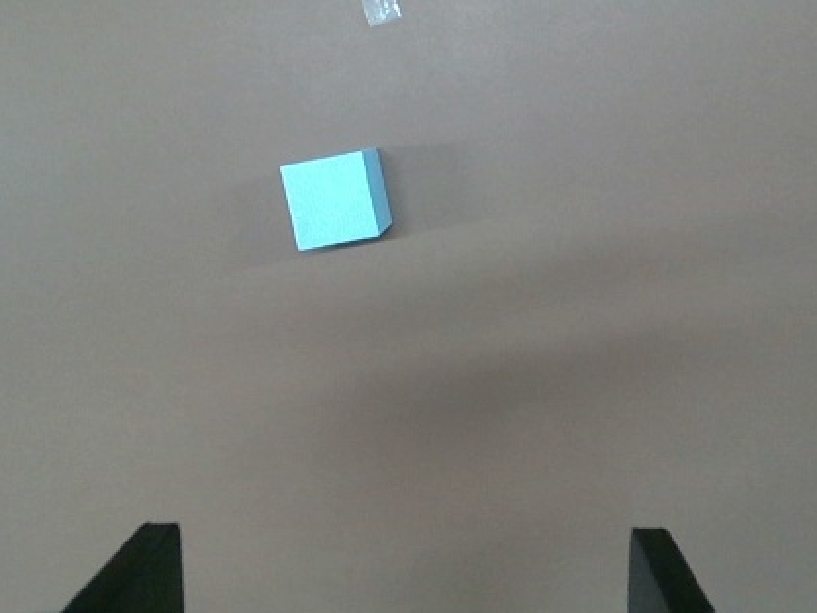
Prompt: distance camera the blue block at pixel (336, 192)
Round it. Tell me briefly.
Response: The blue block at pixel (336, 192) sits about 20 inches away.

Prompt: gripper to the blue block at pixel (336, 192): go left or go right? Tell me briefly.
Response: Left for the blue block at pixel (336, 192).

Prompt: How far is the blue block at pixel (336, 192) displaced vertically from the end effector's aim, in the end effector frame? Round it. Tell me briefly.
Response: Just 3 inches up.

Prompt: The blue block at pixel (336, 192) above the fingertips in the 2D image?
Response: Yes.

